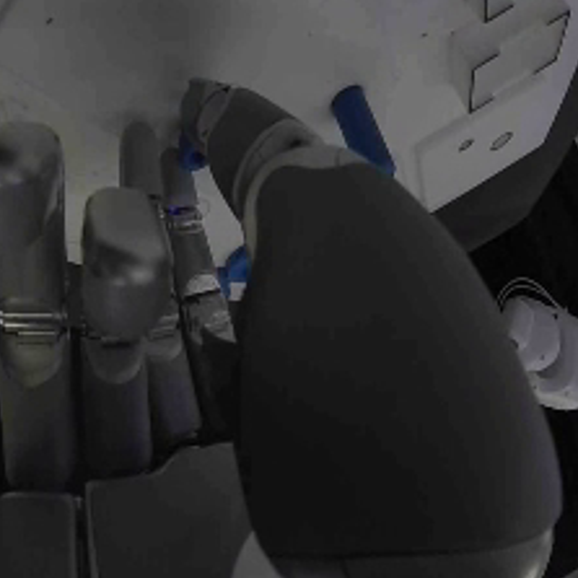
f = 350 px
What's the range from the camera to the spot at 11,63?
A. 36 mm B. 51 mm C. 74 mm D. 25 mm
C

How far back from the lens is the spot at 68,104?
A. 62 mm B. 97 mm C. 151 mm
B

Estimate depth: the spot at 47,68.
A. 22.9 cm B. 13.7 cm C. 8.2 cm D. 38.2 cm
C

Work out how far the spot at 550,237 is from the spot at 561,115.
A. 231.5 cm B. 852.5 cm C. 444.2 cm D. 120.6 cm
D

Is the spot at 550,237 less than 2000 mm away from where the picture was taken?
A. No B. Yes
B

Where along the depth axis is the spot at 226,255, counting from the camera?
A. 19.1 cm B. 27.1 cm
B

